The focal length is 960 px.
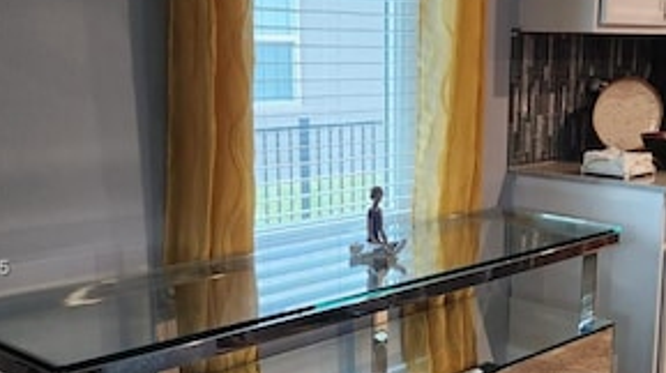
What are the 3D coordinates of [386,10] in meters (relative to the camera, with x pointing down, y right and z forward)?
(-0.52, 0.16, 2.92)

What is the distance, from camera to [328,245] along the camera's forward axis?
2566mm

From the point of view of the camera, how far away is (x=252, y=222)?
243cm

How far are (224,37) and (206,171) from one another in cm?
31

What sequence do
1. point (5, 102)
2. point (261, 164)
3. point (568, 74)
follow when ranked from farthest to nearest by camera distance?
point (568, 74), point (261, 164), point (5, 102)

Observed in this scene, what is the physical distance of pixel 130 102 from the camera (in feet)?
7.47

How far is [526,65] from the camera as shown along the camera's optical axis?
10.9 feet

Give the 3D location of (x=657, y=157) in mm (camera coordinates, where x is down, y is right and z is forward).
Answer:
(-107, 1159, 3328)

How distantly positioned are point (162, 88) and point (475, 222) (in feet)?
3.49

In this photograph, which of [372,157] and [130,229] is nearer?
[130,229]

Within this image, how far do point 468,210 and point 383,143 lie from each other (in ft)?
1.14

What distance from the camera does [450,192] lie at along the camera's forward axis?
2969 millimetres

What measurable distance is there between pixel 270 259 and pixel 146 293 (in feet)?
1.23

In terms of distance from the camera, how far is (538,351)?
2.62m

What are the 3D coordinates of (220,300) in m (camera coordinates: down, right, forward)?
(0.25, -0.24, 2.08)

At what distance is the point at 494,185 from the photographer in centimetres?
330

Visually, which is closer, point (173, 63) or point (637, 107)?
point (173, 63)

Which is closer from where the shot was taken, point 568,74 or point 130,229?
point 130,229

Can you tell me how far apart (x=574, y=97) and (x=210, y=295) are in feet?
6.29

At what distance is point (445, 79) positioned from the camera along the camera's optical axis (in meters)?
2.89

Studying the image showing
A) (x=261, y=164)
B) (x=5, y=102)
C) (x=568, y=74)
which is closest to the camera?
(x=5, y=102)

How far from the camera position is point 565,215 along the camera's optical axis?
3184 mm

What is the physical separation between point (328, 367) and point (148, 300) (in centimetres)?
62
